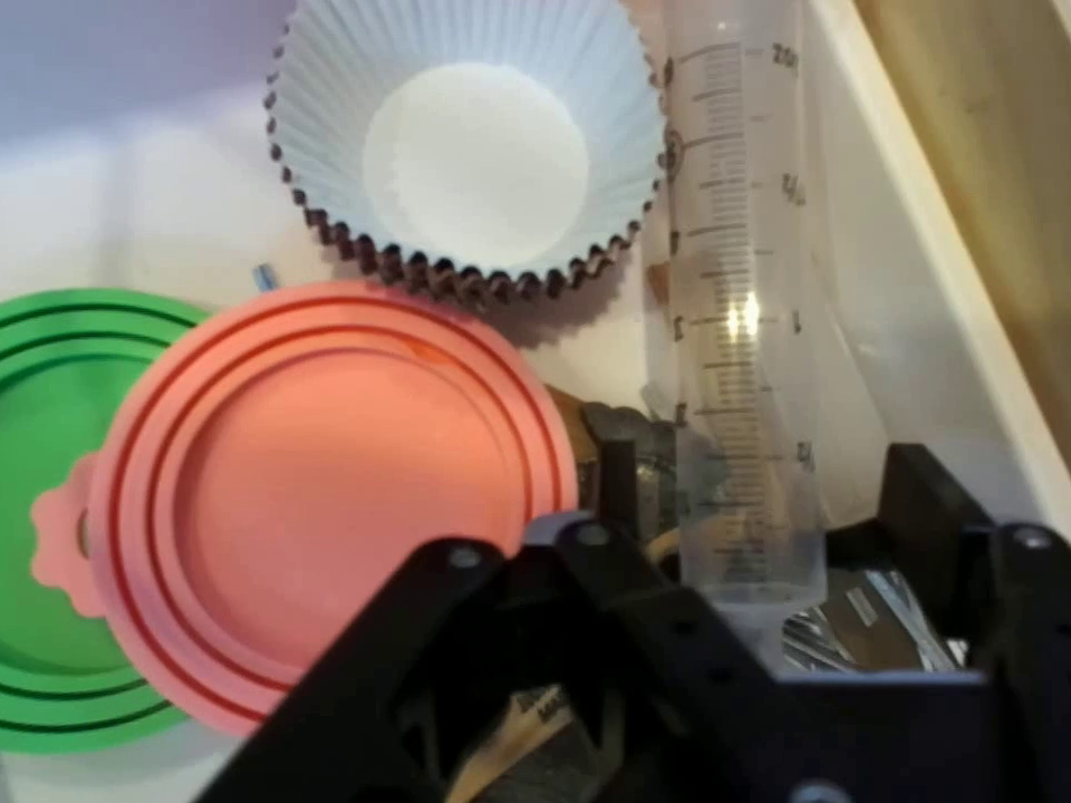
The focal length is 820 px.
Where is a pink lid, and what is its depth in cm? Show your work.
Location: (349, 492)
Endpoints: (94, 617), (505, 339)
Apparent span = sqrt((505 - 94)^2 + (617 - 339)^2) = 496 px
Real span ≈ 9.4 cm
Distance = focal length * real span / apparent span = 820 * 9.4 / 496 = 15.5 cm
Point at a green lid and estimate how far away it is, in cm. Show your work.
Location: (5, 467)
Endpoints: (26, 752), (53, 292)
Apparent span = sqrt((53 - 26)^2 + (752 - 292)^2) = 461 px
Real span ≈ 8.9 cm
Distance = focal length * real span / apparent span = 820 * 8.9 / 461 = 15.8 cm
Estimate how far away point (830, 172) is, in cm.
18.7
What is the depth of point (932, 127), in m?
0.172
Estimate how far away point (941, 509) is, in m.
0.139
